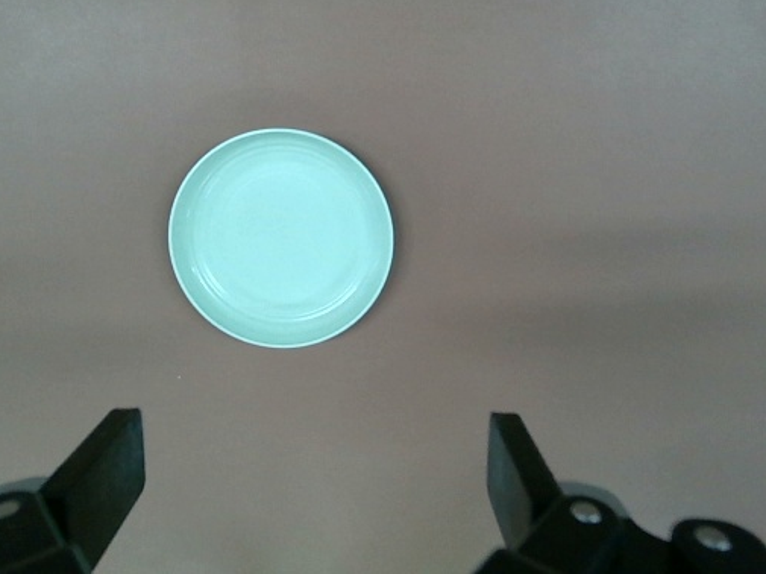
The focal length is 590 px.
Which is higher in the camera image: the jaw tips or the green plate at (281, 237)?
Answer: The green plate at (281, 237) is higher in the camera image.
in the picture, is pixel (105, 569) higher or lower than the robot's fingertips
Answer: Pixel (105, 569) is lower in the picture.
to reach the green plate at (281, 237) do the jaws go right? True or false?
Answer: false
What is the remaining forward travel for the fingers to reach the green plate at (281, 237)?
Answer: Along where the gripper points, the separation between its tips and the green plate at (281, 237) is 37.4 cm.
